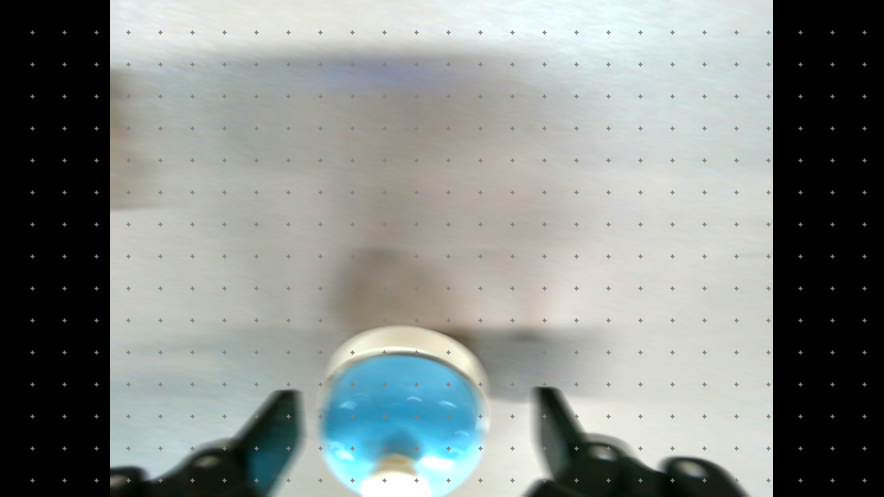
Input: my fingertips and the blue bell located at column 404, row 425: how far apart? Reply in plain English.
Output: I'd put it at 3.7 cm.
